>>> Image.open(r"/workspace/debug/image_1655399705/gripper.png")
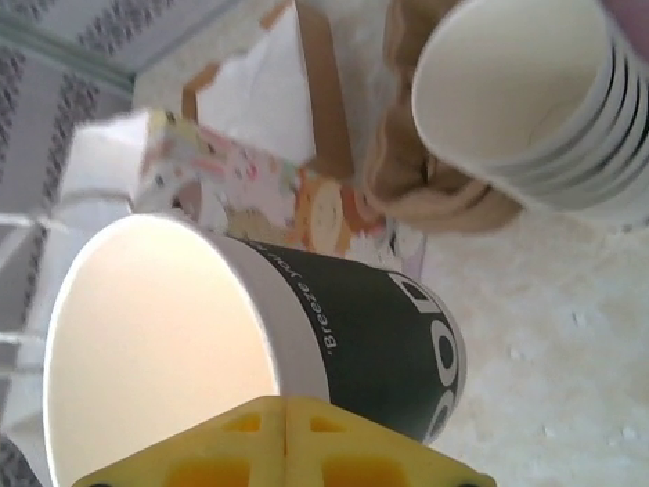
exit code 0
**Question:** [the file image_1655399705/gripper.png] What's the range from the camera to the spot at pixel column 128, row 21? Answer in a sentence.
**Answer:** Measured from the camera, the spot at pixel column 128, row 21 is 84.3 cm away.

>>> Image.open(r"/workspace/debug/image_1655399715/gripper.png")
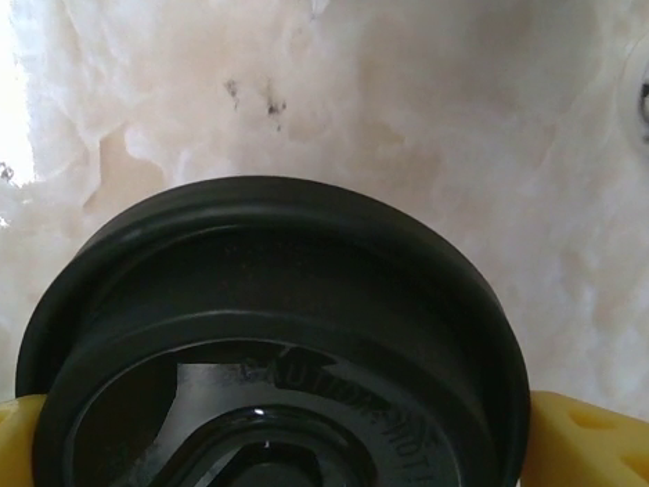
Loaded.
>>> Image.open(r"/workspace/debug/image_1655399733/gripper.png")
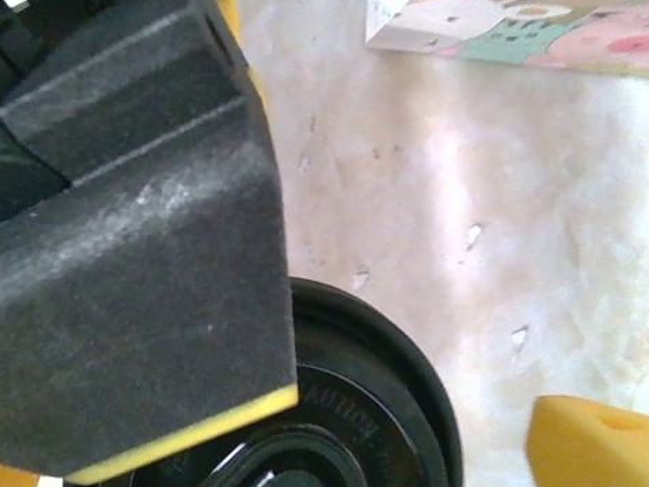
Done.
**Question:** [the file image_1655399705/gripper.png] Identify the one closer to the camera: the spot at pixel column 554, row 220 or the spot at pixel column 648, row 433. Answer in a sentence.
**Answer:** The nearer to the camera, of the spot at pixel column 554, row 220 and the spot at pixel column 648, row 433, is the spot at pixel column 648, row 433.

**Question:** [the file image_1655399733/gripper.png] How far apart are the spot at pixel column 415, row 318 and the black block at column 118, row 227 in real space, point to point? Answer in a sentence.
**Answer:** The real-world distance between the spot at pixel column 415, row 318 and the black block at column 118, row 227 is approximately 20.5 cm.

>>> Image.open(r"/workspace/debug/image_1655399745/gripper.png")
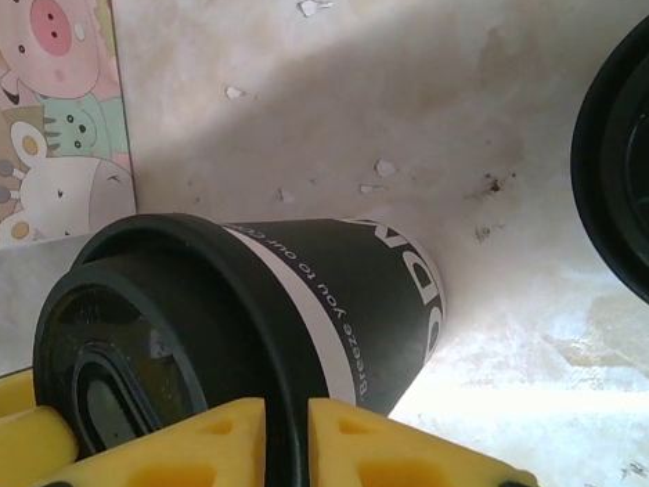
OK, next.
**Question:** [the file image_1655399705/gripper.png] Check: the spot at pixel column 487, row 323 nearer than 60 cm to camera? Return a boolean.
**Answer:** true

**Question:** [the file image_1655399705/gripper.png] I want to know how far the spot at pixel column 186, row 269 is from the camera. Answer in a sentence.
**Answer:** The spot at pixel column 186, row 269 appears at a camera distance of 14.6 cm.

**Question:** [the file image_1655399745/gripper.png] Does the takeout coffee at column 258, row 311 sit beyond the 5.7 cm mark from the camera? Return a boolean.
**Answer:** true

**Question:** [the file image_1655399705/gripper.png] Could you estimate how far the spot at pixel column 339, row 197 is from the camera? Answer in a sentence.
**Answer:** The range from the camera to the spot at pixel column 339, row 197 is 39.3 cm.

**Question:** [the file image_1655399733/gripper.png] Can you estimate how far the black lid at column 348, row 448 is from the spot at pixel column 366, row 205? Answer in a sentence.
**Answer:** The distance separating the spot at pixel column 366, row 205 and the black lid at column 348, row 448 is roughly 13.2 cm.

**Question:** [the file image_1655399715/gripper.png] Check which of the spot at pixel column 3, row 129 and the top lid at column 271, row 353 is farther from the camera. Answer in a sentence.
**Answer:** When the spot at pixel column 3, row 129 and the top lid at column 271, row 353 are compared by camera distance, the farther is the spot at pixel column 3, row 129.

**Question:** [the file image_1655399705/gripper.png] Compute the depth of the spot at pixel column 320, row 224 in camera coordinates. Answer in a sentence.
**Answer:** The photo places the spot at pixel column 320, row 224 at a depth of 37.8 cm.

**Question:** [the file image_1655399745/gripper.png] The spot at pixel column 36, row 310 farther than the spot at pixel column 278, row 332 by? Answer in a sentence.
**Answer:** Along the optical axis, the spot at pixel column 36, row 310 is offset behind the spot at pixel column 278, row 332 by 25.0 cm.

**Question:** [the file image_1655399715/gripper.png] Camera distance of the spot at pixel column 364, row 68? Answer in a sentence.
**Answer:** The spot at pixel column 364, row 68 appears at a camera distance of 20.0 cm.

